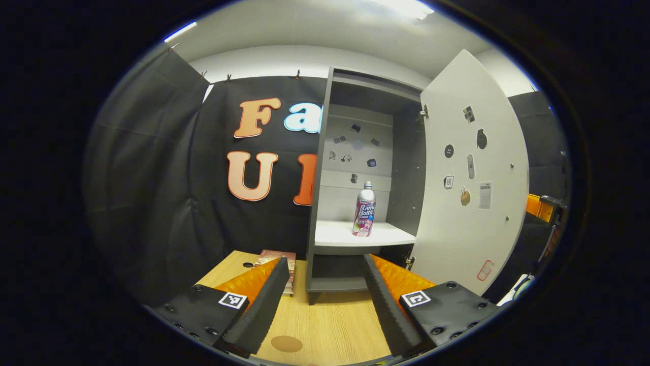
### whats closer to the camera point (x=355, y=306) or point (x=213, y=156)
Point (x=355, y=306), by the look of it.

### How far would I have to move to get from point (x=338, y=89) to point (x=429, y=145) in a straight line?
390 millimeters or so.

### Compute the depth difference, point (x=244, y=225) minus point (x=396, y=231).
305 millimeters farther.

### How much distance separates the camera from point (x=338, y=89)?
Its depth is about 501 millimeters.

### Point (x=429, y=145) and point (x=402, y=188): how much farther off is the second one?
Around 185 millimeters, I think.

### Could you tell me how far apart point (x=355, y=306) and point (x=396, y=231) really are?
Close to 416 millimeters.

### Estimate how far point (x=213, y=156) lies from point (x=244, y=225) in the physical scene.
Looks like 538 millimeters.

